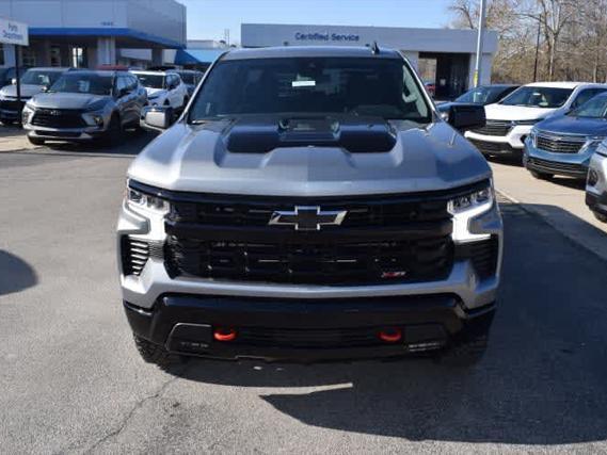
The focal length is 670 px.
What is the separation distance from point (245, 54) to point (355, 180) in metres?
2.51

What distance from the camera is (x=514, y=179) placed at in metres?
12.2

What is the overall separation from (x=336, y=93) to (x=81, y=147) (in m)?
12.6

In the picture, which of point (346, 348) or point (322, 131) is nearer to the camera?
point (346, 348)

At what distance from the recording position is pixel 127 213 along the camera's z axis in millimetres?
3402

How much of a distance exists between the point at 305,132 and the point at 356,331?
1231 mm

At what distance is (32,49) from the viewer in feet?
141

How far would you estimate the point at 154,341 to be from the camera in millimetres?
3276

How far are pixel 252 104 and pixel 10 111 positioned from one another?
17005mm

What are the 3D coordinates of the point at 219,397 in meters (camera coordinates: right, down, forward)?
(-0.47, 0.95, 3.71)

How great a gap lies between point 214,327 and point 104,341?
5.31 ft

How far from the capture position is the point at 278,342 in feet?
10.2

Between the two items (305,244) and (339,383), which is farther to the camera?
(339,383)

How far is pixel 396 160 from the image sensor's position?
3271mm

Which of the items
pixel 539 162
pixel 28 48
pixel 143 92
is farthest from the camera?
pixel 28 48

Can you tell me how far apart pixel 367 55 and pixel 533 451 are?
3087 mm

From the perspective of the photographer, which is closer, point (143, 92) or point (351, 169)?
point (351, 169)

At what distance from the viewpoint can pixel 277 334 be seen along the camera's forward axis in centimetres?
309

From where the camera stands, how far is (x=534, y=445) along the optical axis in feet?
10.6

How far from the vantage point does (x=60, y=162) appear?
13.2m

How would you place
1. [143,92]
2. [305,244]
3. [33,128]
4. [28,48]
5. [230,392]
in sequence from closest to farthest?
1. [305,244]
2. [230,392]
3. [33,128]
4. [143,92]
5. [28,48]

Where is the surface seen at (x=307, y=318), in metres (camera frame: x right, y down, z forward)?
(0.02, 0.41, 3.02)

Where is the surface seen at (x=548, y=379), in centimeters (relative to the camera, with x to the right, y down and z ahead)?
(145, 90, 394)
